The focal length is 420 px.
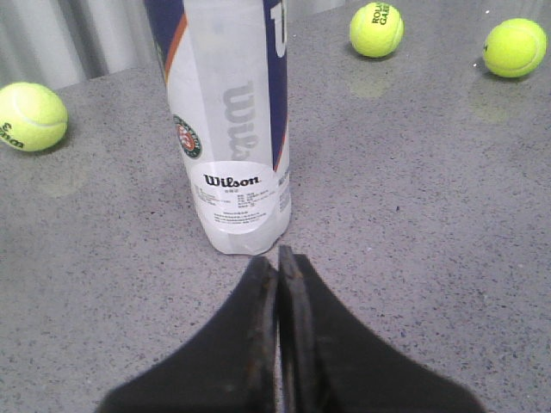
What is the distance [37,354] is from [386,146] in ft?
1.11

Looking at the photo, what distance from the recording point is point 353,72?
21.17 inches

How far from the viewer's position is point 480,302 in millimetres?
296

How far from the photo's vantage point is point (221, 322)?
0.08m

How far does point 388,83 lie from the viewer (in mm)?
514

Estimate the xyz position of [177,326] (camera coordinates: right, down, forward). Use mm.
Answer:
(-68, 95, 291)

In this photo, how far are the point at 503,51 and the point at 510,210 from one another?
22.8cm

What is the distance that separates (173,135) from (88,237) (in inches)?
5.86

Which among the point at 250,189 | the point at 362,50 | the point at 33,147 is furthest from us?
the point at 362,50

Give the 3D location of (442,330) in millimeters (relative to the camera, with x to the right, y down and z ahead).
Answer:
(110, 95, 282)

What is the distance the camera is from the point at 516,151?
16.24 inches

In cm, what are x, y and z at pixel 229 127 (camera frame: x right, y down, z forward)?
(-2.6, -3.3, 23.6)

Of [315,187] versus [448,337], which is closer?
[448,337]

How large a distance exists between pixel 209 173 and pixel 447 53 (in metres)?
0.43

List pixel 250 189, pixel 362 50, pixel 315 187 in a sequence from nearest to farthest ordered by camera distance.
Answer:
pixel 250 189 < pixel 315 187 < pixel 362 50

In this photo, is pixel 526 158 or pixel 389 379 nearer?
pixel 389 379

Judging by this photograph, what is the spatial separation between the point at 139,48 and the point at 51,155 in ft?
0.72

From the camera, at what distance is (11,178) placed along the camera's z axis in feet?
1.35

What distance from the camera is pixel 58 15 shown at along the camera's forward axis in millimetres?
501

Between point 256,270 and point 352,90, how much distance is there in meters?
0.43

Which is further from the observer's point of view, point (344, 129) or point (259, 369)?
point (344, 129)

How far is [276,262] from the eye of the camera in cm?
32.3

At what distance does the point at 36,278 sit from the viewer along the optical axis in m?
0.32
